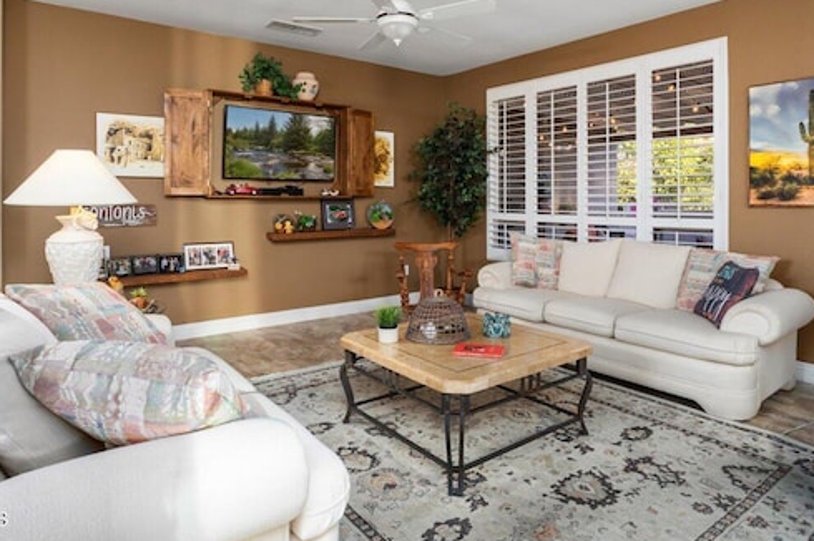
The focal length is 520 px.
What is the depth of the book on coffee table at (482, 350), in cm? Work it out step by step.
Edges: (453, 348), (505, 351)
Physical size ≈ 26.7 cm
Apparent size = √((505 − 453)² + (351 − 348)²) = 52 px
Distance = focal length × physical size / apparent size = 520 × 26.7 / 52 = 267.0 cm
